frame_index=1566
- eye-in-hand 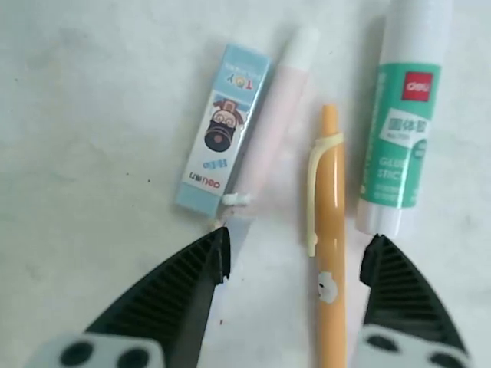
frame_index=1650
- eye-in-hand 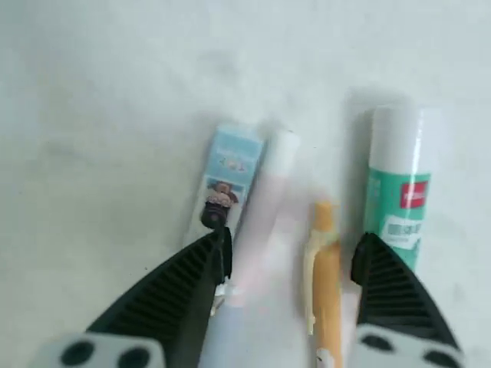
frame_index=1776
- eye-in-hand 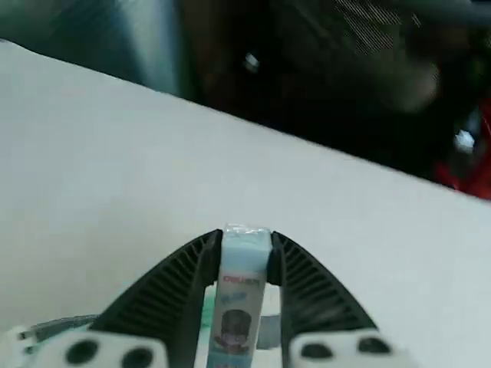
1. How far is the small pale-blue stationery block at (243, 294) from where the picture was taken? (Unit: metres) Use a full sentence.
The range from the camera to the small pale-blue stationery block at (243, 294) is 0.131 m.
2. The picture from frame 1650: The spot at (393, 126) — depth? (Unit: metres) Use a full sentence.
Looking through the camera, the spot at (393, 126) is about 0.107 m away.
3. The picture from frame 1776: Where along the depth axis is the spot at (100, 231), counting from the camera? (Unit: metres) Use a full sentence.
From the lens, the spot at (100, 231) is about 0.404 m away.
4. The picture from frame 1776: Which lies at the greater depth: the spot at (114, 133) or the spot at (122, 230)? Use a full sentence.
Of the spot at (114, 133) and the spot at (122, 230), the camera is farther from the spot at (114, 133).
